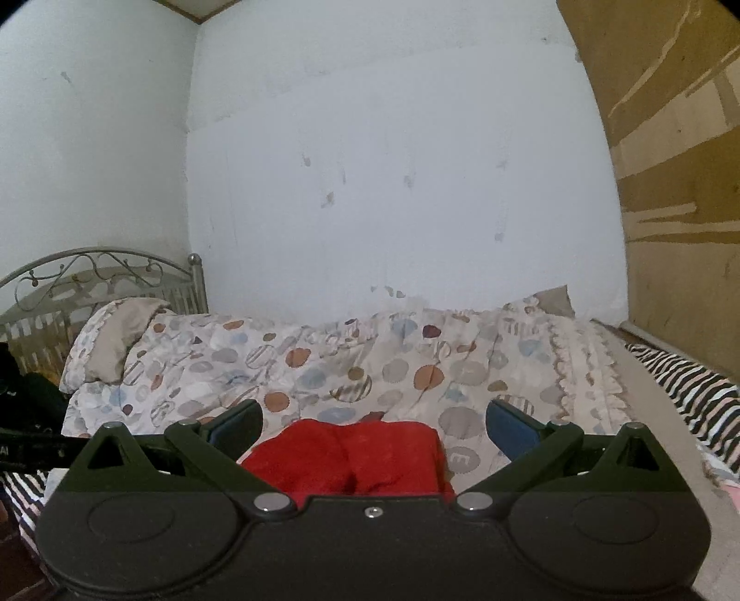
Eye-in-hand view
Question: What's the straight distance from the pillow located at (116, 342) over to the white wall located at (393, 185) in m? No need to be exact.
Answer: 1.3

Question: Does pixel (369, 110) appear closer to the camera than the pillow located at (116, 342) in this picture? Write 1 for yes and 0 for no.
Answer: 0

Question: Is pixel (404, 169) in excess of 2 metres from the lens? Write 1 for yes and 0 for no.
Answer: 0

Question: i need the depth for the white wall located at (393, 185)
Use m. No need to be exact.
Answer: 1.5

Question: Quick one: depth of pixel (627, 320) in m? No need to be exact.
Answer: 1.3

